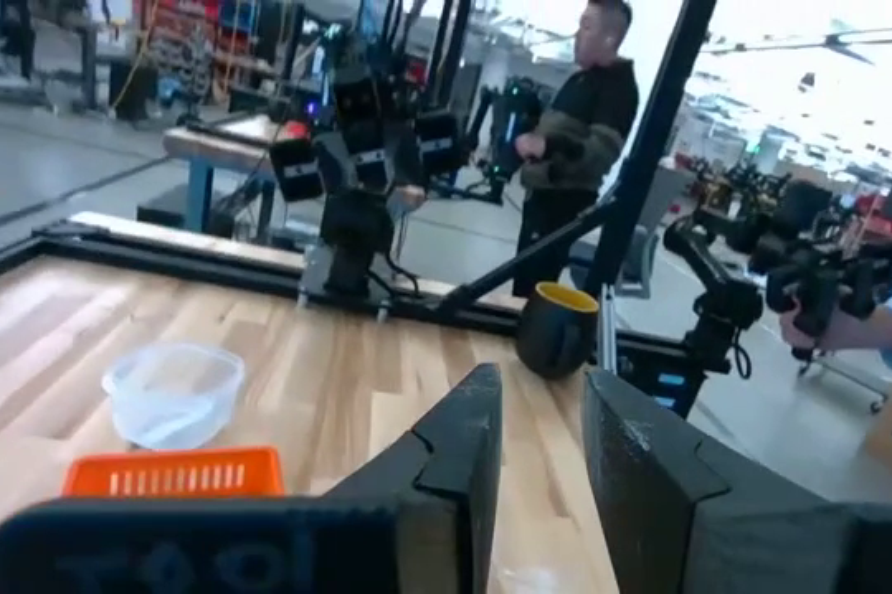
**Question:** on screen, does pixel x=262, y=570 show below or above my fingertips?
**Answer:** below

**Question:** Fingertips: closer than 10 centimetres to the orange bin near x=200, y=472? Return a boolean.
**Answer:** false

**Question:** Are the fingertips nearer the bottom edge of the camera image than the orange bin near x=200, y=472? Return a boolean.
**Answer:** false

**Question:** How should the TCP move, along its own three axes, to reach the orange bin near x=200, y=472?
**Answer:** 20.2 centimetres to the left, then 16.2 centimetres down, then 18.4 centimetres forward

